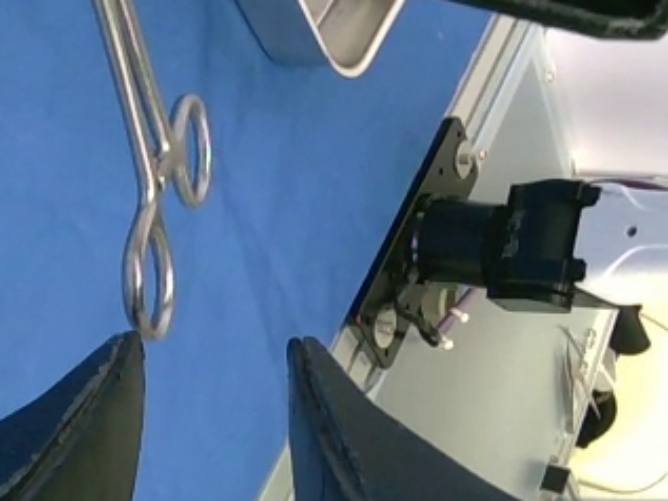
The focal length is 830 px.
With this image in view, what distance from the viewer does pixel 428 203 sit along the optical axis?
61.0 centimetres

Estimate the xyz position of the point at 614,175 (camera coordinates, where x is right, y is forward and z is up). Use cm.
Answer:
(30.1, 93.1, 8.1)

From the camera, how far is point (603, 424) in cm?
149.4

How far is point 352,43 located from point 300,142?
63mm

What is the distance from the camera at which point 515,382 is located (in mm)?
848

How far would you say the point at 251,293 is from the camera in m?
0.461

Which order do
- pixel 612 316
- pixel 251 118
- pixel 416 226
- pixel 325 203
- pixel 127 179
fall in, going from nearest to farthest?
1. pixel 127 179
2. pixel 251 118
3. pixel 325 203
4. pixel 416 226
5. pixel 612 316

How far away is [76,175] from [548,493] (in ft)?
2.542

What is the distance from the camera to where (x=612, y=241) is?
507 millimetres

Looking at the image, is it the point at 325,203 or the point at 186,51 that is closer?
the point at 186,51

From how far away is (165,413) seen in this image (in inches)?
16.23

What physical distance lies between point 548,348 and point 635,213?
1.463 ft

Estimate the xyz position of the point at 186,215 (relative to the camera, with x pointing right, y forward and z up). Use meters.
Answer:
(-0.074, 0.408, 0.017)

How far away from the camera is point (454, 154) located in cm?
64.3

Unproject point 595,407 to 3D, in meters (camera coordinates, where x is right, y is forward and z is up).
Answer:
(0.428, 1.417, -0.260)

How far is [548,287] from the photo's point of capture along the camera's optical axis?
1.739 ft

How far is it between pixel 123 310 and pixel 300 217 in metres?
0.145

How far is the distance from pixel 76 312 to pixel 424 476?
0.973 ft

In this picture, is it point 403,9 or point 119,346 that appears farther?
point 403,9

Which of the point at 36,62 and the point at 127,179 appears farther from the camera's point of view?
the point at 127,179

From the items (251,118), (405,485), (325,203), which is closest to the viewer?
(405,485)

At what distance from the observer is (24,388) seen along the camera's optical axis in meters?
0.335

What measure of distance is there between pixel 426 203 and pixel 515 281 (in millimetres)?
97
